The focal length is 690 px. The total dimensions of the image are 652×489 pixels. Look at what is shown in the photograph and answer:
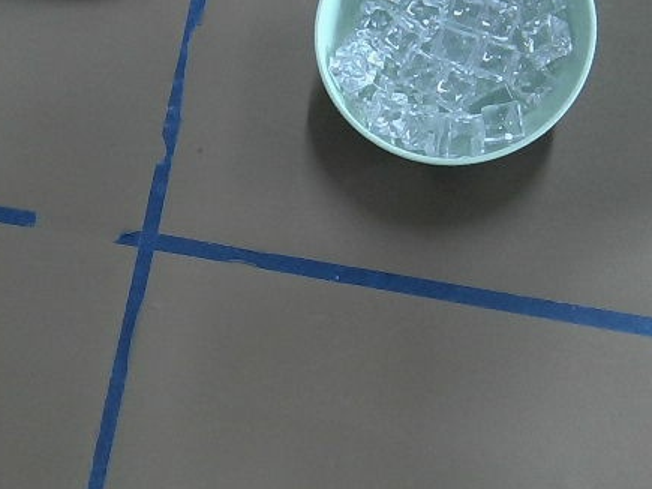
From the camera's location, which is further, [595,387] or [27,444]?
[27,444]

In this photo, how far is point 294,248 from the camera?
394 millimetres

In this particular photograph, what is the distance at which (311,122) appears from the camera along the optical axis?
400 millimetres

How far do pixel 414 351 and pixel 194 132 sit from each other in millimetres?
179

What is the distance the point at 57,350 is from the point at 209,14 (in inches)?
8.61

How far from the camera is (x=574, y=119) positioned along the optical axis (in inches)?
15.02

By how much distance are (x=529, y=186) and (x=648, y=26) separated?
112 mm

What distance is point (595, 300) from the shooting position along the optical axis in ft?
1.220

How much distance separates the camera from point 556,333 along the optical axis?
37.3 cm

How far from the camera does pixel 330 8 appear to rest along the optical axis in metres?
0.352

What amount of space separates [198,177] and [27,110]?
119 millimetres

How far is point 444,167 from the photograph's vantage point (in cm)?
38.8

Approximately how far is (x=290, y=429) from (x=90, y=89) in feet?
0.769

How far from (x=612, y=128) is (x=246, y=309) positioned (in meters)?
0.226

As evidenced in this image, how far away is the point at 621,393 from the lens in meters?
0.367

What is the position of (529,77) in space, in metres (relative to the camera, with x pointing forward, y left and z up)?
(0.349, -0.103, 0.085)

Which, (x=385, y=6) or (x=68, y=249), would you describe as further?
(x=68, y=249)

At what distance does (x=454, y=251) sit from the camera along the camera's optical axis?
383 millimetres

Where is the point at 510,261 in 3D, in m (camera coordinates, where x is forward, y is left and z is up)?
(0.379, -0.100, -0.009)

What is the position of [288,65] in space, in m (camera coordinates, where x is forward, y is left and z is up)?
(0.404, 0.022, 0.106)
